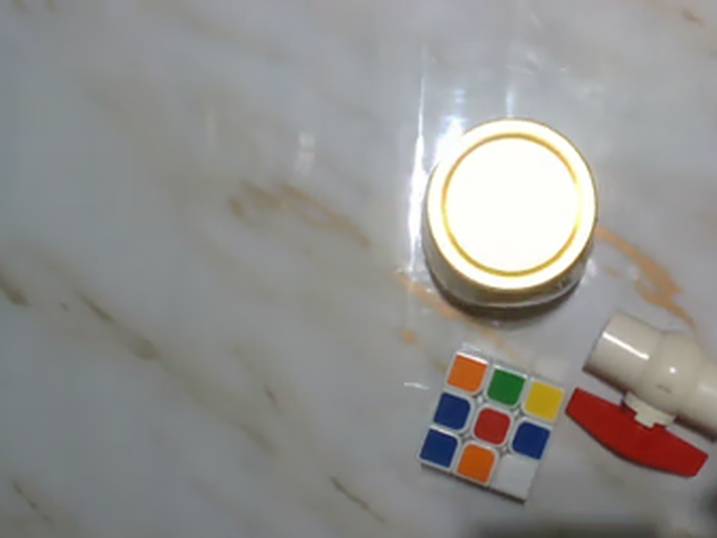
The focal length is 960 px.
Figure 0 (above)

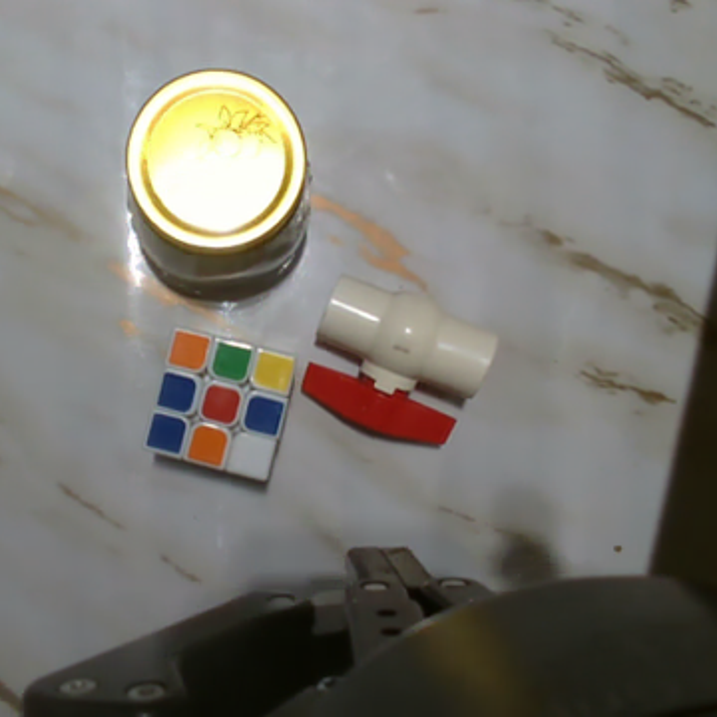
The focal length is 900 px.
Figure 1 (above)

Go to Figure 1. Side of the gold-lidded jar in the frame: left.
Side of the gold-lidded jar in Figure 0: right.
